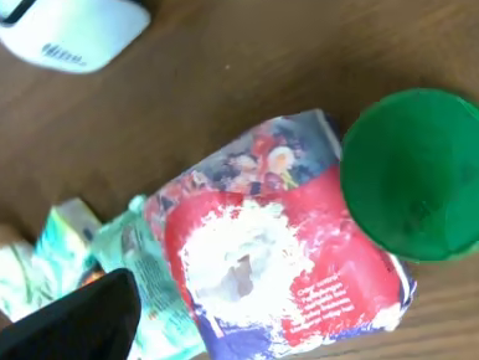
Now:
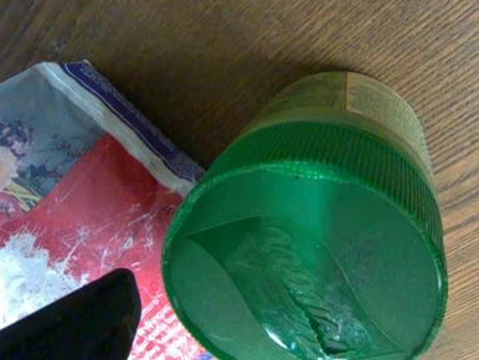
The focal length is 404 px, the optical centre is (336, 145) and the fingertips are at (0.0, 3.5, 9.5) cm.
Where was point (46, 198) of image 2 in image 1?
[300, 187]
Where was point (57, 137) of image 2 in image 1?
[318, 154]
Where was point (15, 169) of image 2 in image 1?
[291, 164]
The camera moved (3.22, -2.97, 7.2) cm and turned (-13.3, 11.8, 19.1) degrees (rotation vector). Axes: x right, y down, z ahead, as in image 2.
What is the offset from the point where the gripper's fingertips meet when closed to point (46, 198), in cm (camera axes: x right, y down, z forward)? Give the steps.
In image 1: (300, 187)
Lens distortion: small
With the camera's turn undone = (300, 187) rotated by (13.3, -11.8, -19.1) degrees = (215, 118)
Parallax in x = 215 - 46 = 169 px
Pixels from centre = 215 - 336 = -121 px
Depth = (focal length * move right - pixels from centre * move ahead) / parallax = (404 * 3.22 - (-121) * 7.2) / 169 = (1300.88 - (-871.2)) / 169 = 2172.08 / 169 = 12.9 cm
Right of the camera = (x - centre x) * depth / focal length = (46 - 336) * 12.9 / 404 = -9.3 cm
Down from the camera = (y - centre y) * depth / focal length = (198 - 145) * 12.9 / 404 = 1.7 cm
From the fingertips = (right, down, depth) - fingertips = (-9.3, 1.7, 12.9) - (0.0, 3.5, 9.5) = (-9.3, -1.8, 3.4) cm
Between the fingers? no
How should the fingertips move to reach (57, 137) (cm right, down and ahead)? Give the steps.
In image 1: (318, 154)
Lens distortion: small
With the camera's turn undone = (318, 154) rotated by (13.3, -11.8, -19.1) degrees = (221, 79)
Parallax in x = 221 - 57 = 164 px
Pixels from centre = 221 - 336 = -115 px
Depth = (focal length * move right - pixels from centre * move ahead) / parallax = (404 * 3.22 - (-115) * 7.2) / 164 = (1300.88 - (-828)) / 164 = 2128.88 / 164 = 13.0 cm
Right of the camera = (x - centre x) * depth / focal length = (57 - 336) * 13.0 / 404 = -9.0 cm
Down from the camera = (y - centre y) * depth / focal length = (137 - 145) * 13.0 / 404 = -0.3 cm
From the fingertips = (right, down, depth) - fingertips = (-9.0, -0.3, 13.0) - (0.0, 3.5, 9.5) = (-9.0, -3.8, 3.5) cm
Between the fingers? no
